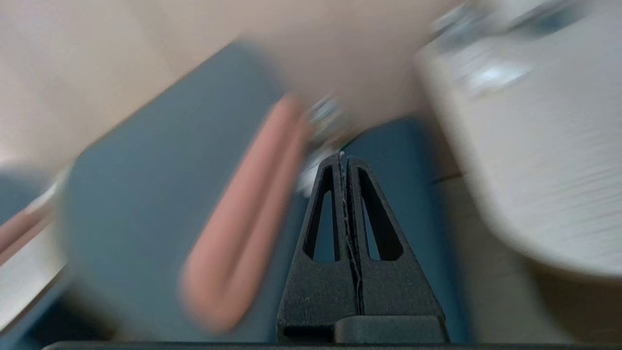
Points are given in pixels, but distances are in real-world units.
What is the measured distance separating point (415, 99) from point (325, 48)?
0.48 metres

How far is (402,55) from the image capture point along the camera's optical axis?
135.9 cm

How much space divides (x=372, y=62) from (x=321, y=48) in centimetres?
23.2

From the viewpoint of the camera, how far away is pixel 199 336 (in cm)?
66.5

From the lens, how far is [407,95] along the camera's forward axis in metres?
1.47

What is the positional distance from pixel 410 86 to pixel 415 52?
152 mm

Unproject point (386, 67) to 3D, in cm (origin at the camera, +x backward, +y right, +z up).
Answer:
(-139.8, 32.9, 48.7)

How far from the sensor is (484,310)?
1.09 metres

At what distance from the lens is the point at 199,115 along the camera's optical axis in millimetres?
879

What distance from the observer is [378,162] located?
1282 millimetres

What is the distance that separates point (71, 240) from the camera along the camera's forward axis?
1.701 ft

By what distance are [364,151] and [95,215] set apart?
3.474ft

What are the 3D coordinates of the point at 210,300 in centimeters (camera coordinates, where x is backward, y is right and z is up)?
(-68.8, -22.1, -26.6)

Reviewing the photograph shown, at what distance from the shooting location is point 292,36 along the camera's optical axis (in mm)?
1362

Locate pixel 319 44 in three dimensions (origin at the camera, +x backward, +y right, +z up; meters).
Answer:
(-1.370, 0.031, 0.578)

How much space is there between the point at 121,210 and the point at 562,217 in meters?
0.74

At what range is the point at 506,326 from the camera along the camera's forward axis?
102.6 centimetres

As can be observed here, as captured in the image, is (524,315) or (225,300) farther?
(524,315)

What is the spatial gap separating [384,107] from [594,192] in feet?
3.69
